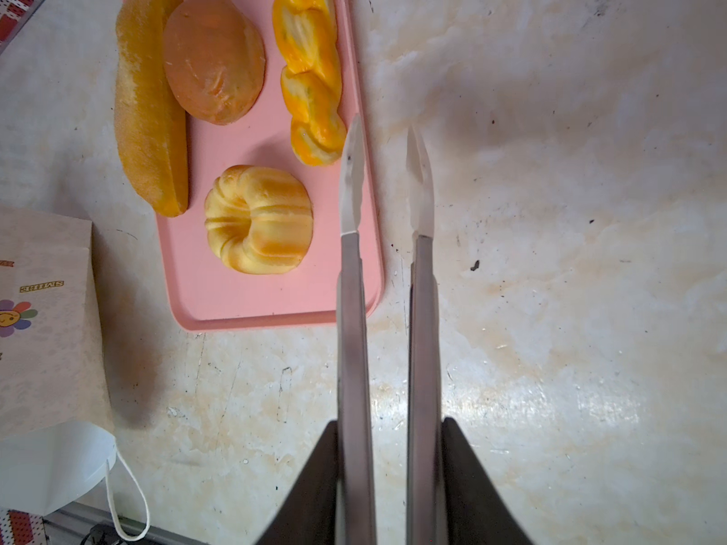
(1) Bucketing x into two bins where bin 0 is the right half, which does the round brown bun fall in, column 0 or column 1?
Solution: column 1
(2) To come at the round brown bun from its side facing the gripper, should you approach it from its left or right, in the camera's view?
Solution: right
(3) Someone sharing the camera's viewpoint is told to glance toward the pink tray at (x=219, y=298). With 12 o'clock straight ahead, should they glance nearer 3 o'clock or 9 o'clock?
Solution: 9 o'clock
